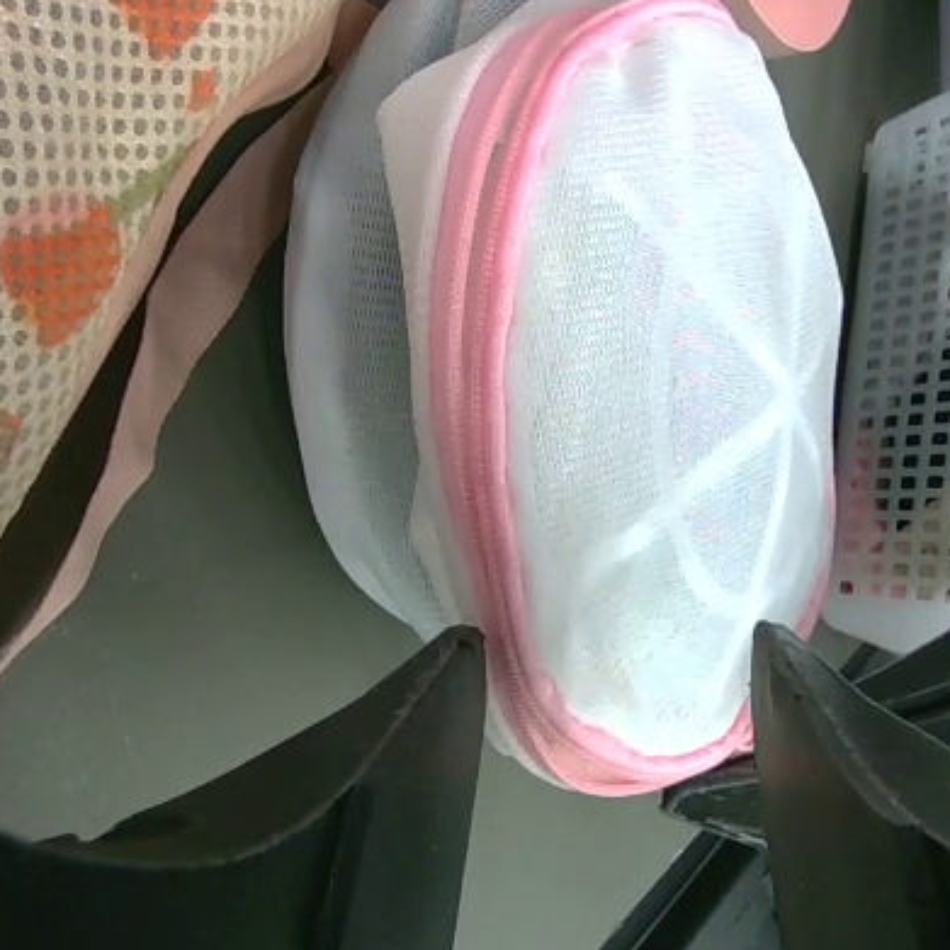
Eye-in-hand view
Could you estimate how far the pouch at pixel column 645, row 404 is from the fingertips of the gripper? Reply in plain English.
Answer:
Straight-line range from the fingertips to the pouch at pixel column 645, row 404: 4.6 cm.
